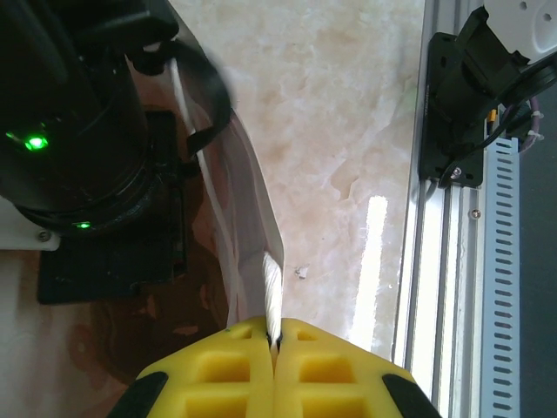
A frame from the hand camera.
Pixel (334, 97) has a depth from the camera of 402 mm.
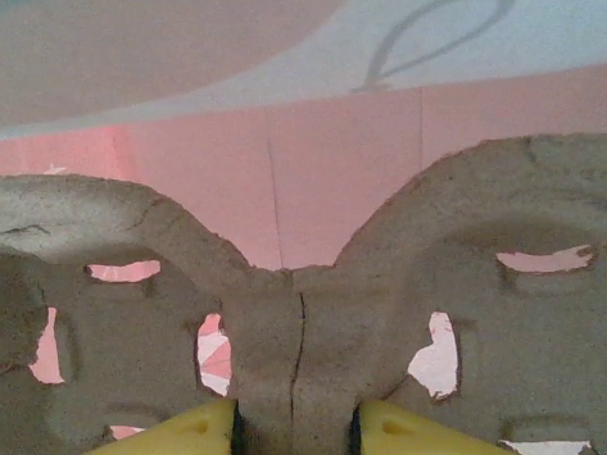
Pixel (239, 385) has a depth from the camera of 82 mm.
